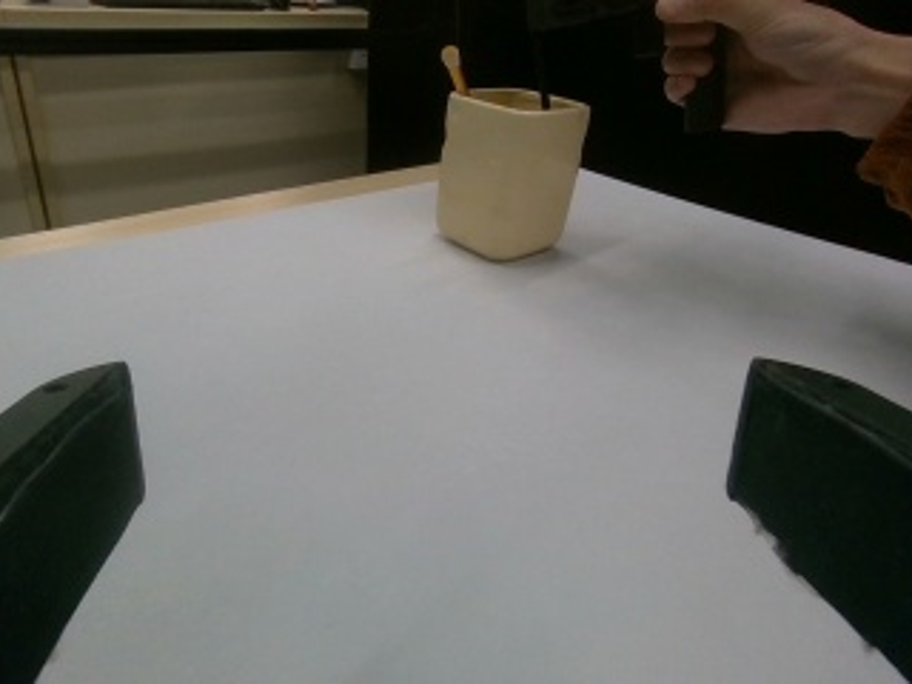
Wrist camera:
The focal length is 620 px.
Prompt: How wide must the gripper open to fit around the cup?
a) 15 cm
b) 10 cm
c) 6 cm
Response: b

